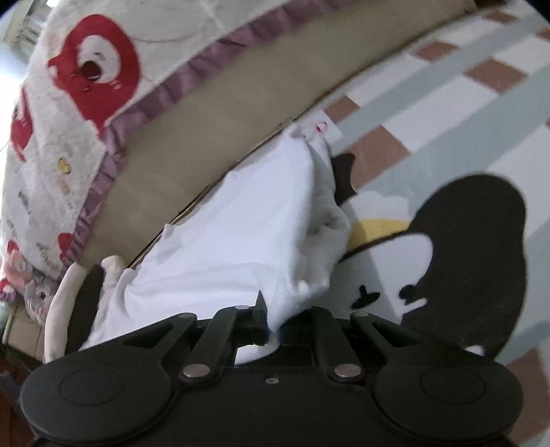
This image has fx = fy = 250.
What distance separates the mat at (429, 86) from the camera?
Answer:
226 mm.
What distance separates the point at (74, 215) from the camera?
Answer:
528 mm.
What distance separates the point at (410, 287) from the camera?
Answer:
151 mm.
What distance separates the point at (90, 92) from the camera?
Answer:
321 mm.
What distance separates the point at (420, 121) from the camera?
Answer:
215 mm.
